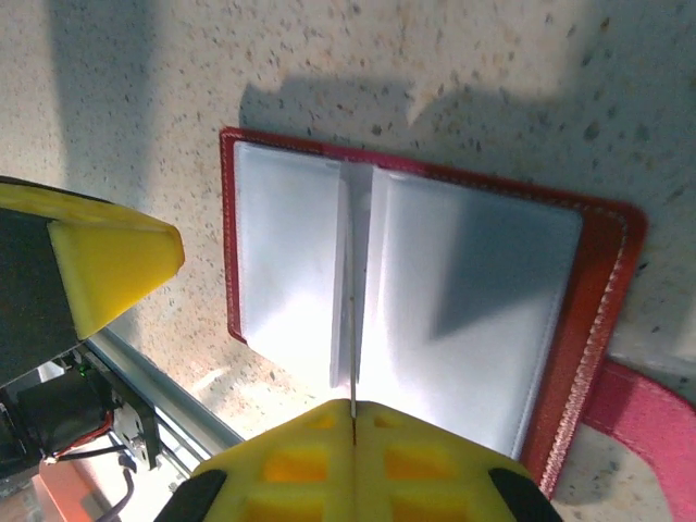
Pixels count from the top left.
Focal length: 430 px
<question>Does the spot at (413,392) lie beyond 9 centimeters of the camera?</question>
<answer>yep</answer>
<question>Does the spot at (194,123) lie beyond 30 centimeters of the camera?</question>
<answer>nope</answer>
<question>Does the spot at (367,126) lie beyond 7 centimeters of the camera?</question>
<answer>yep</answer>
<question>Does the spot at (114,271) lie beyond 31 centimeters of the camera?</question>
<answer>nope</answer>
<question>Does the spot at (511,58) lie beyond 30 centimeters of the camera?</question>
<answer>nope</answer>
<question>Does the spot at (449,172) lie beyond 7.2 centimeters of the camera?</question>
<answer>yep</answer>
